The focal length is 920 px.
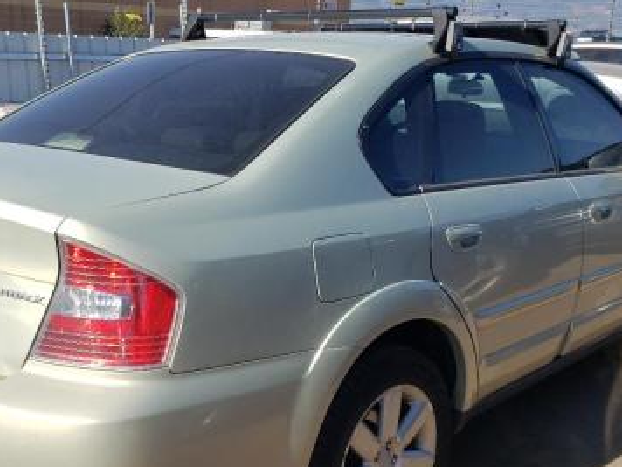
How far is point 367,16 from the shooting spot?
3.88 m

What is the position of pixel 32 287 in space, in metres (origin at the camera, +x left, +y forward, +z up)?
(0.66, 2.16, -0.13)

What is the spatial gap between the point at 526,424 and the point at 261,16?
221 cm

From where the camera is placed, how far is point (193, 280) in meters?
2.12

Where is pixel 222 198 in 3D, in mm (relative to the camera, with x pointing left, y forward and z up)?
(222, 2321, 87)

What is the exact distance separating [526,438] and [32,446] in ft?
8.09

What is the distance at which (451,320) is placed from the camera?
9.37 ft

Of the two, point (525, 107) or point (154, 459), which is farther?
point (525, 107)

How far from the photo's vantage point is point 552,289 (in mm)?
3427

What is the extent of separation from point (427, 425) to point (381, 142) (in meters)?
0.91

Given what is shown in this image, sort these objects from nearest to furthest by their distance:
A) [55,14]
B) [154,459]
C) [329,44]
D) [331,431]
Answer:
[154,459]
[331,431]
[329,44]
[55,14]

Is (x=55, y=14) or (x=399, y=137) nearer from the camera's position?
(x=399, y=137)

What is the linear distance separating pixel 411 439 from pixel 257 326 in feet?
2.89

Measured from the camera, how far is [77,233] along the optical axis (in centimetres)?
208

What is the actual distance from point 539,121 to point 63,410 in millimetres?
2271

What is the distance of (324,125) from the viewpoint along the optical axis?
105 inches

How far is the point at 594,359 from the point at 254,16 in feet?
8.38

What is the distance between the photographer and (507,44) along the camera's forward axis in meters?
3.67

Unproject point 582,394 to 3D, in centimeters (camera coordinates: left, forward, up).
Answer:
(-133, 448, -79)

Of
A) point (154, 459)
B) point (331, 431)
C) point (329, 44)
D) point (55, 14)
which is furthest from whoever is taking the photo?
point (55, 14)

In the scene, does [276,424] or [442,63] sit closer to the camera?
[276,424]

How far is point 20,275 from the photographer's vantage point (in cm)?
218

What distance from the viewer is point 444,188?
296 cm
